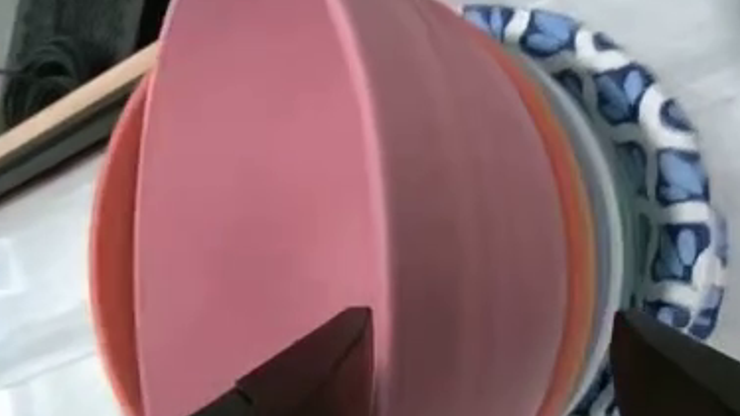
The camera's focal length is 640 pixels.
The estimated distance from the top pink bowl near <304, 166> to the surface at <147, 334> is 6.8 centimeters.
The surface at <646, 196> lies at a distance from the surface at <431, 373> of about 14.7 centimeters.
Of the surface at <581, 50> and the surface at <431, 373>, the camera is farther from the surface at <581, 50>.
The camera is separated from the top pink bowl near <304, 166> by 20.4 centimeters.
